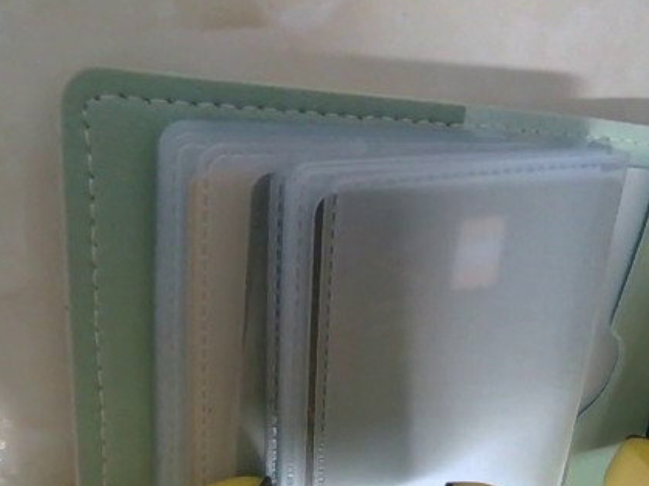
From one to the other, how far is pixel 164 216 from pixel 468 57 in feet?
0.174

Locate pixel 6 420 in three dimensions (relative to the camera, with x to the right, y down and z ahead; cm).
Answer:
(-4.6, 2.6, 8.8)

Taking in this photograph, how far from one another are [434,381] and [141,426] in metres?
0.045

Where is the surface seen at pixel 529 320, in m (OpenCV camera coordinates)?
(0.033, 0.013, 0.097)

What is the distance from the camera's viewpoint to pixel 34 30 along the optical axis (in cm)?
7.5

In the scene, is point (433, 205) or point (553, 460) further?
point (553, 460)

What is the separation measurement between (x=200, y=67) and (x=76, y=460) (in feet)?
0.198

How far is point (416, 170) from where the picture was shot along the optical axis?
81mm

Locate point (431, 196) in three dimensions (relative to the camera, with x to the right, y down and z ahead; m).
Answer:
(0.015, -0.006, 0.082)

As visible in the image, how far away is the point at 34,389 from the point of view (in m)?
0.088

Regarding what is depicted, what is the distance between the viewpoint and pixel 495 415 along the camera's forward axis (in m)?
0.100

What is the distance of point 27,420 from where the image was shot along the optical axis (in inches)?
3.49

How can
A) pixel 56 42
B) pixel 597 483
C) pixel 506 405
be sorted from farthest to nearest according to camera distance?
1. pixel 597 483
2. pixel 506 405
3. pixel 56 42

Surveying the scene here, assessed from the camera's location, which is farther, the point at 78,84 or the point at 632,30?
the point at 632,30

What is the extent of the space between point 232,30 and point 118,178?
0.081 feet

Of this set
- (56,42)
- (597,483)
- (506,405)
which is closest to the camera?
(56,42)

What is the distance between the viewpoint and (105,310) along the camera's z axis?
85 millimetres

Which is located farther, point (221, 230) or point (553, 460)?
point (553, 460)

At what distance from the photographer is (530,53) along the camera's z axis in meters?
0.100

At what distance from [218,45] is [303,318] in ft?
0.124

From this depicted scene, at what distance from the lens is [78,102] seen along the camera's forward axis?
7.8cm

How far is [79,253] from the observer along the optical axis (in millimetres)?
83

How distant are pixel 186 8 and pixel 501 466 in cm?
9.0
